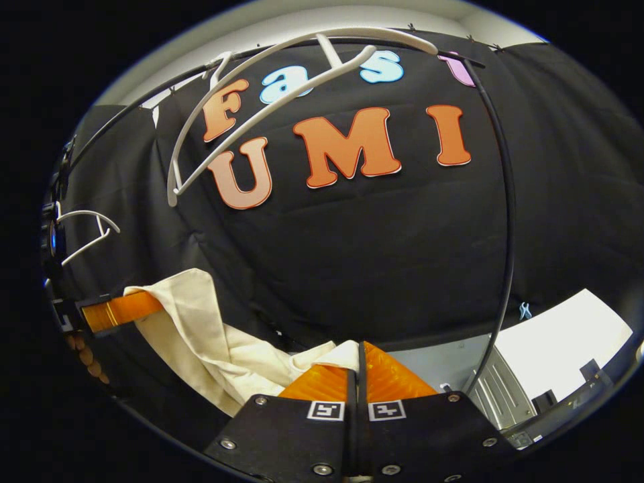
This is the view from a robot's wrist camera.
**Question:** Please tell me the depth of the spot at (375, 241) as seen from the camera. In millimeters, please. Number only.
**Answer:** 823

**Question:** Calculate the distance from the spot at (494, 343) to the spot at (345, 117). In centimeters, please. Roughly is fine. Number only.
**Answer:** 98

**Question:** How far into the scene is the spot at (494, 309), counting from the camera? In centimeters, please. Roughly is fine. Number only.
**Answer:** 84

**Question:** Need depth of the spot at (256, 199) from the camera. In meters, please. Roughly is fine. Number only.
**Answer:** 0.85

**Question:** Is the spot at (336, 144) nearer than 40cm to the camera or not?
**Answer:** no

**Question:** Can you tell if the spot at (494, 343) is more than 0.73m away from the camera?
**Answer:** no

